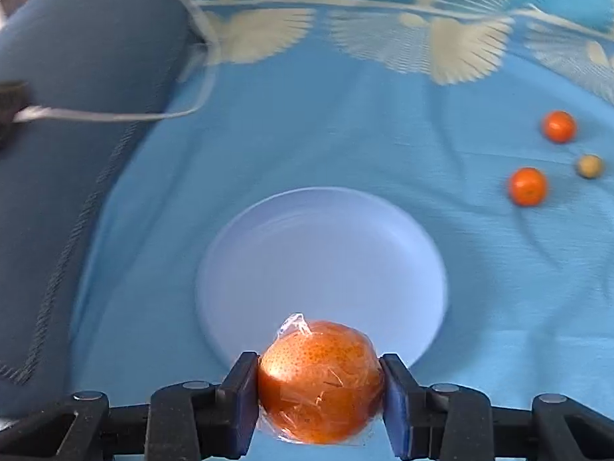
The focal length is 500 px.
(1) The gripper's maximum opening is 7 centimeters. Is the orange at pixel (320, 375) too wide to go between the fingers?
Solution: No.
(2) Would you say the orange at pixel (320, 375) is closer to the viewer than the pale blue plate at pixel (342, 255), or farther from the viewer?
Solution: Closer.
